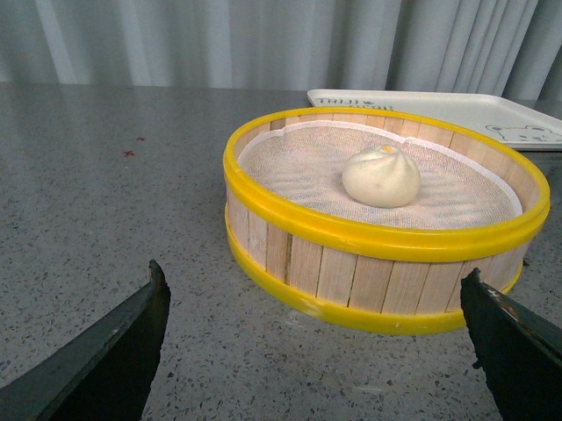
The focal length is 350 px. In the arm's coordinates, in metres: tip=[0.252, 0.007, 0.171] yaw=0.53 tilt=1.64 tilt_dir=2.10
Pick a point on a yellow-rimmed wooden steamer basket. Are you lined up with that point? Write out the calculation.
Yellow-rimmed wooden steamer basket: at (351, 267)
Where the gripper would land if lowered vertically: below the picture
Error right in the picture ≈ 0.028 m
Error up in the picture ≈ 0.064 m
Picture right, in the arm's axes = (cos(yaw), sin(yaw)) = (cos(0.53), sin(0.53)) = (0.863, 0.506)
Picture up, in the arm's axes = (-sin(yaw), cos(yaw)) = (-0.506, 0.863)
Move = error right × picture right + error up × picture up = 0.028 × (0.863, 0.506) + 0.064 × (-0.506, 0.863) = (-0.008, 0.069) m
New position = tip + move = (0.252, 0.007) + (-0.008, 0.069) = (0.244, 0.076) m
Length of the move = √((-0.008)² + 0.069²) = 0.069 m
Lined up (within 0.02 m)? 0.069 ≥ 0.02, so no
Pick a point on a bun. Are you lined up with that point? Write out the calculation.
Bun: at (381, 175)
Where the gripper would land if lowered vertically: below the picture
Error right in the picture ≈ 0.065 m
Error up in the picture ≈ 0.154 m
Picture right, in the arm's axes = (cos(yaw), sin(yaw)) = (cos(0.53), sin(0.53)) = (0.863, 0.506)
Picture up, in the arm's axes = (-sin(yaw), cos(yaw)) = (-0.506, 0.863)
Move = error right × picture right + error up × picture up = 0.065 × (0.863, 0.506) + 0.154 × (-0.506, 0.863) = (-0.022, 0.166) m
New position = tip + move = (0.252, 0.007) + (-0.022, 0.166) = (0.230, 0.173) m
Length of the move = √((-0.022)² + 0.166²) = 0.167 m
Lined up (within 0.02 m)? 0.167 ≥ 0.02, so no
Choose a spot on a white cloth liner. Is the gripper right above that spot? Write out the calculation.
White cloth liner: at (290, 167)
Where the gripper would land if lowered vertically: below the picture
Error right in the picture ≈ 0.002 m
Error up in the picture ≈ 0.215 m
Picture right, in the arm's axes = (cos(yaw), sin(yaw)) = (cos(0.53), sin(0.53)) = (0.863, 0.506)
Picture up, in the arm's axes = (-sin(yaw), cos(yaw)) = (-0.506, 0.863)
Move = error right × picture right + error up × picture up = 0.002 × (0.863, 0.506) + 0.215 × (-0.506, 0.863) = (-0.107, 0.187) m
New position = tip + move = (0.252, 0.007) + (-0.107, 0.187) = (0.145, 0.194) m
Length of the move = √((-0.107)² + 0.187²) = 0.215 m
Lined up (within 0.02 m)? 0.215 ≥ 0.02, so no
